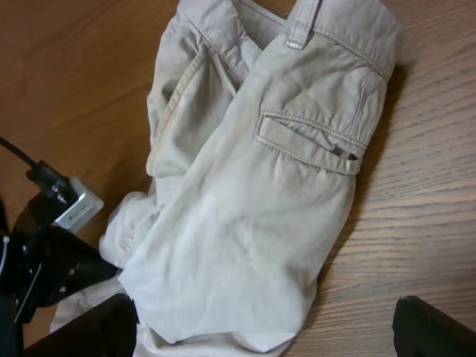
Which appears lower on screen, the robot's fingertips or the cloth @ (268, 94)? The robot's fingertips.
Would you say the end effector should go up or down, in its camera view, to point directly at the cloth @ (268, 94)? Up.
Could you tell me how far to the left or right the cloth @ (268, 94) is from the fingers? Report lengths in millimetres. Right 2 mm.
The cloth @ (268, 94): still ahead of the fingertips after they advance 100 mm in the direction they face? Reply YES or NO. YES.
